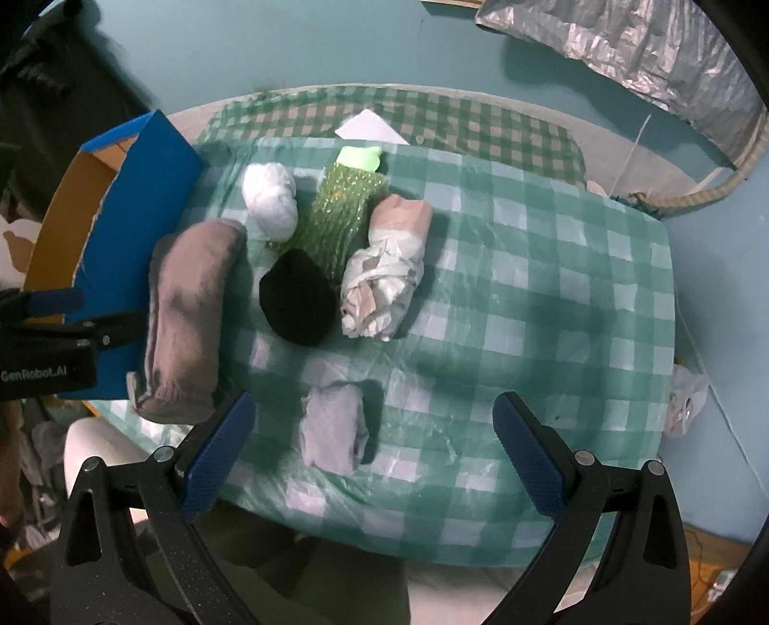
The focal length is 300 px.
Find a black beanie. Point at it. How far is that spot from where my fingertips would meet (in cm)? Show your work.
Where the fingertips would meet: pixel (374, 393), depth ≈ 12.9 cm
Black beanie: pixel (298, 306), depth ≈ 21.4 cm
Ahead = object depth - fingertip depth = 21.4 - 12.9 = 8.5 cm
Right of the fingertips ≈ -5.5 cm
Down from the fingertips ≈ -4.1 cm
Straight-line distance = sqrt(ahead^2 + right^2 + down^2) = sqrt(8.5^2 + (-5.5)^2 + (-4.1)^2) = 10.9 cm
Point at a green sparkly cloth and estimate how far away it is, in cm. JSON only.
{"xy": [344, 212], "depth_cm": 23.0}
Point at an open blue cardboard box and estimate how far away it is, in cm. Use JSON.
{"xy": [140, 159], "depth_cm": 20.1}
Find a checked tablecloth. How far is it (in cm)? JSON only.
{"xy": [553, 298], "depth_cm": 23.2}
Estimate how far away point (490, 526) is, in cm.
19.2
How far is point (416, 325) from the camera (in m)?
0.240
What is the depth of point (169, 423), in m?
0.180
